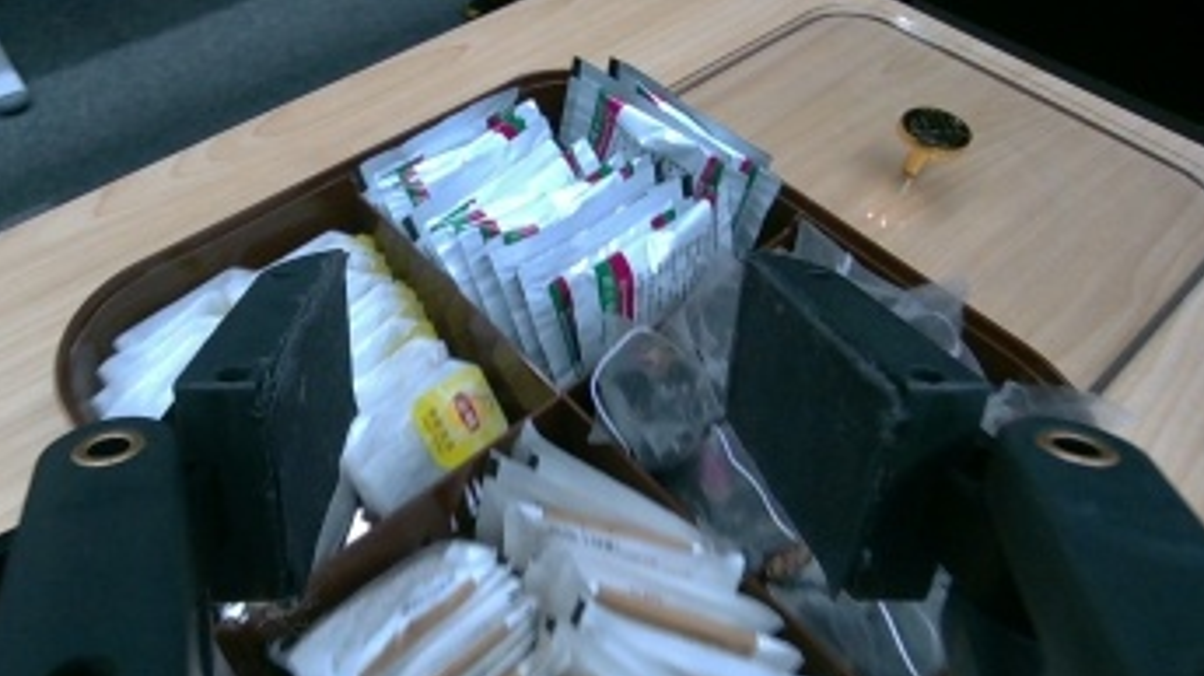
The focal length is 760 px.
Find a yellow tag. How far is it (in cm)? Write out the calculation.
Location: (456, 411)
Endpoints: (426, 439), (492, 394)
Span in pixels = sqrt((492 - 426)^2 + (439 - 394)^2) = 80 px
Physical span: about 2.9 cm
Distance = focal length * physical span / span in pixels = 760 * 2.9 / 80 = 27.6 cm
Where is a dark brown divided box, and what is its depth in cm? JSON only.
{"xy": [323, 204], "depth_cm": 29.7}
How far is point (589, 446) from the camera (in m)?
0.24
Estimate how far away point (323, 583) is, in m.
0.21
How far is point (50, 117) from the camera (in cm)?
135.3
